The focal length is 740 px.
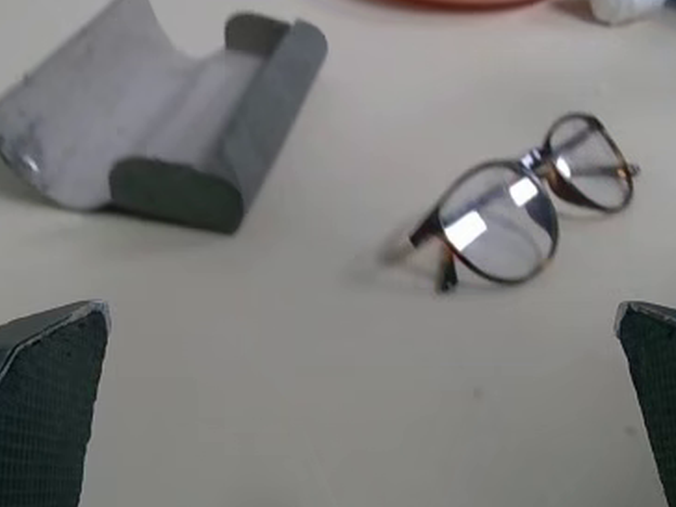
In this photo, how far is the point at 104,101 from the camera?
34.1cm

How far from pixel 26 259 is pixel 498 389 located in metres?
0.177

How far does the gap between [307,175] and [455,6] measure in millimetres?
226

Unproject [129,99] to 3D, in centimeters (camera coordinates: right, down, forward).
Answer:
(-10.4, -7.6, 35.8)

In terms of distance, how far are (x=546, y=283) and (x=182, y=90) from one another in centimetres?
21.2

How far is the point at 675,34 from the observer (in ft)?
1.536

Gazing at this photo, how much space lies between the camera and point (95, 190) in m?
0.301

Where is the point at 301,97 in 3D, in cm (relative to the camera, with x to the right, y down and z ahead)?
(-1.8, -7.6, 36.0)

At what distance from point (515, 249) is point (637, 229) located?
0.188ft

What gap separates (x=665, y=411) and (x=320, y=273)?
0.188 metres

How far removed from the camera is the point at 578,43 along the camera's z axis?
450 millimetres

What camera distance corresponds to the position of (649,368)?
96 mm

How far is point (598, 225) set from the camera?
1.002 feet

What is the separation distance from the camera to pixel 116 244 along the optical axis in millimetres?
278

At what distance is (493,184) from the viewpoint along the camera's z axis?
1.007ft

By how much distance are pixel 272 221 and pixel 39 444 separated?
0.733 feet

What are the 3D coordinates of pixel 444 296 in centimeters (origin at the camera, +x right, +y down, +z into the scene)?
(3.8, 1.6, 26.7)

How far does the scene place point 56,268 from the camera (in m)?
0.266
